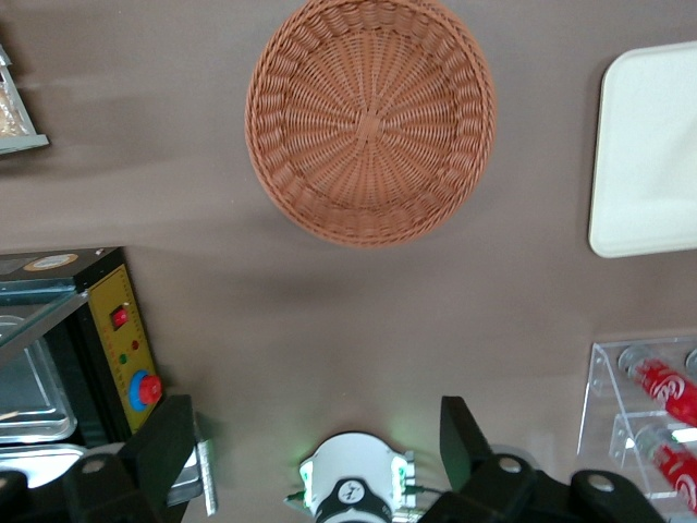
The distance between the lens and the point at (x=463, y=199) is 20.4 in.
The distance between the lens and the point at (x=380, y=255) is 24.0 in.
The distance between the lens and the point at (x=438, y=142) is 21.1 in.
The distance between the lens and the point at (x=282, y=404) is 27.9 in.
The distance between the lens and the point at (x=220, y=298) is 25.1 in.
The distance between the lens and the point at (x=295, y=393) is 27.6 in.
